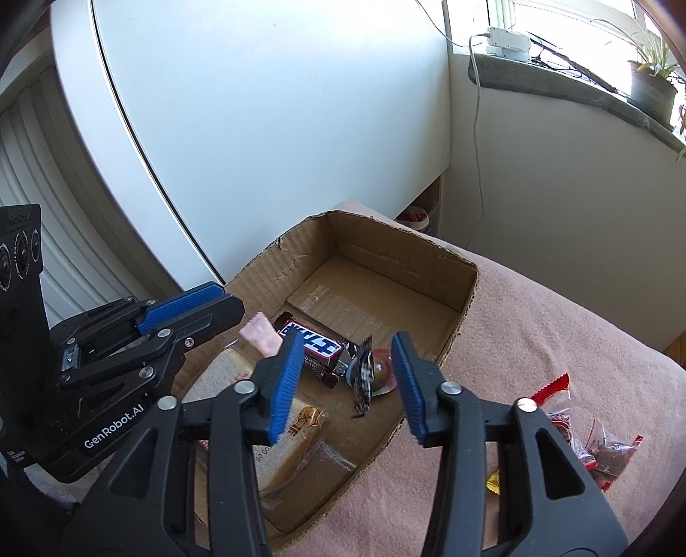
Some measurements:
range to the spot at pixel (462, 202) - 0.67 meters
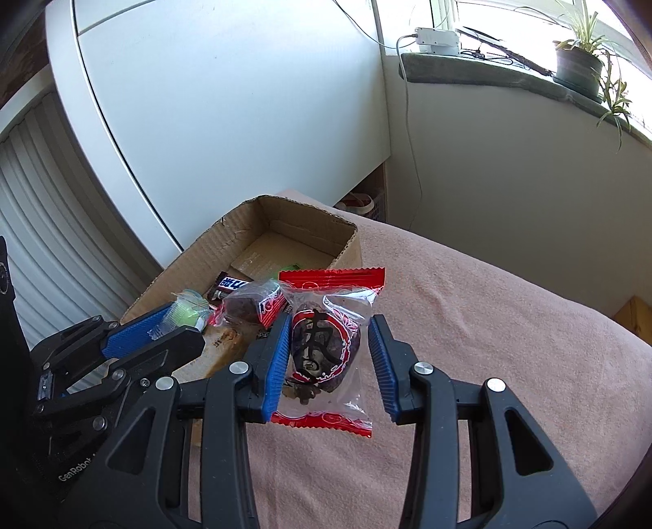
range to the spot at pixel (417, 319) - 0.23 meters
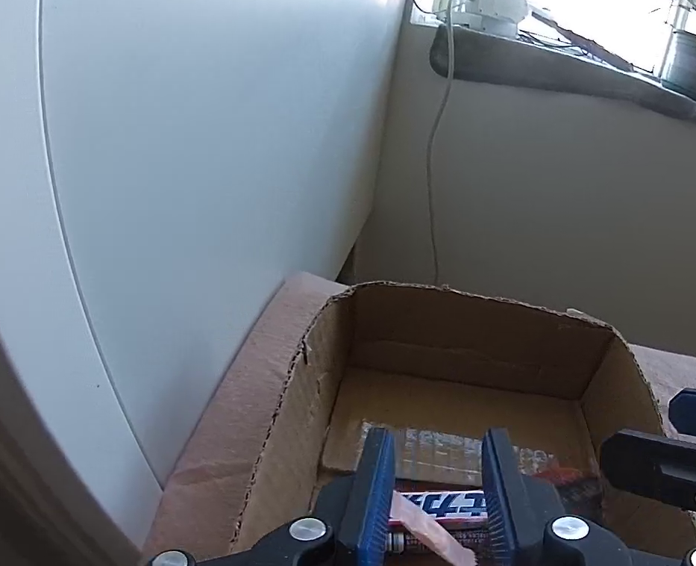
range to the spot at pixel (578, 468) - 0.22 meters
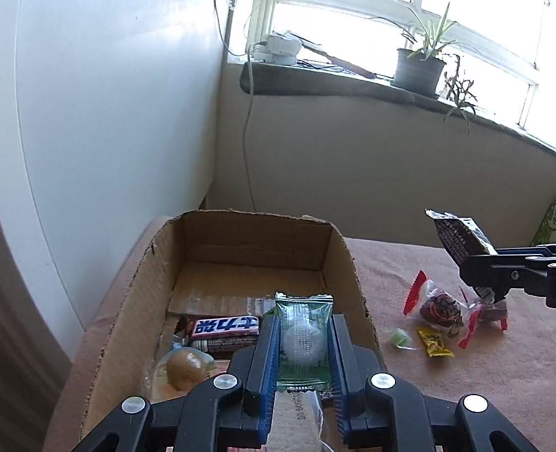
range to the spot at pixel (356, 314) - 0.22 meters
